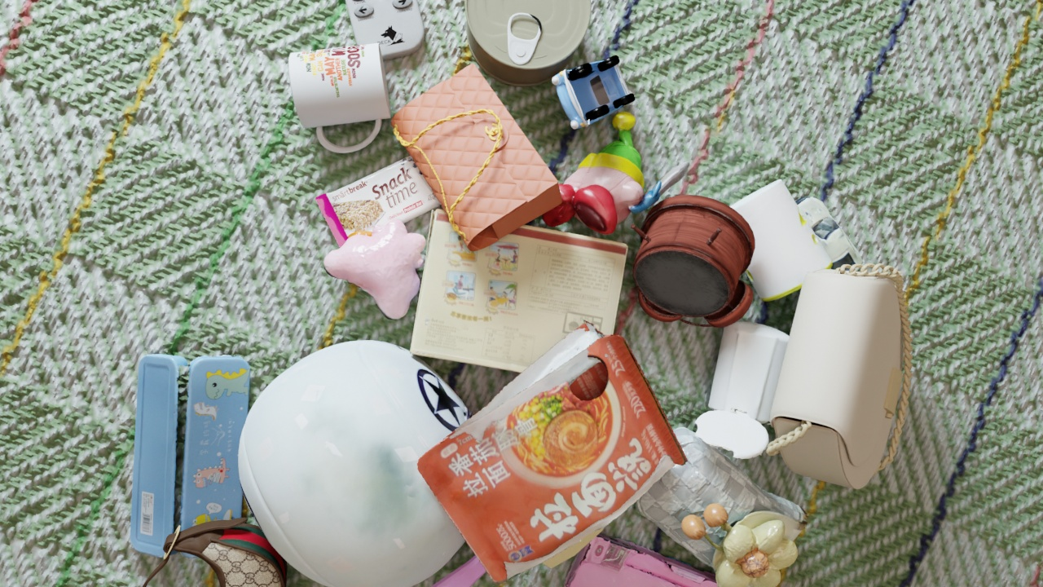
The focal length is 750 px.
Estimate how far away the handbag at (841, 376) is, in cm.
75.6
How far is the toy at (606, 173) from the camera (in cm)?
78.3
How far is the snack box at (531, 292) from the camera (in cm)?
79.4
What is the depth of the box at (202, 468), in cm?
77.1
